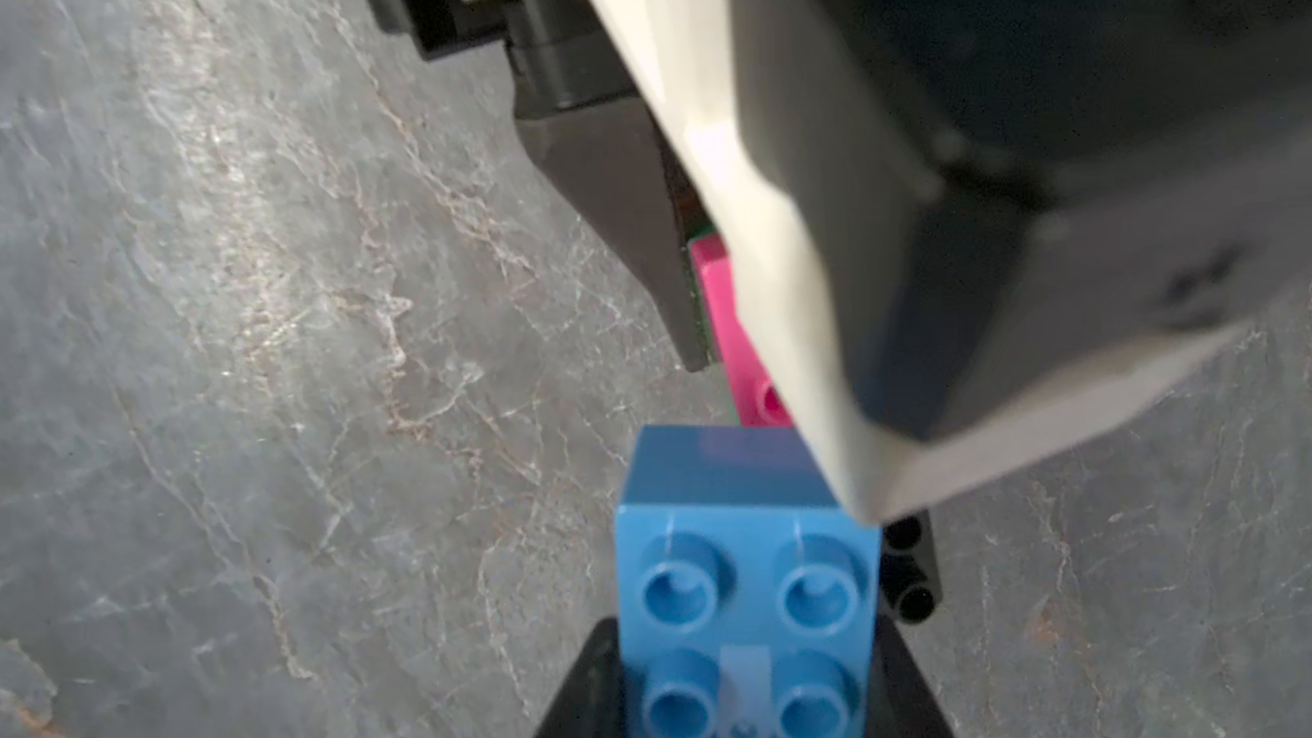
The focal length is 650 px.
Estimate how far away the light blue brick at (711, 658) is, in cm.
7.9
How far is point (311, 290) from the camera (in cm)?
16.9
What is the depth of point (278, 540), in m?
0.183
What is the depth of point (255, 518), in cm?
18.0
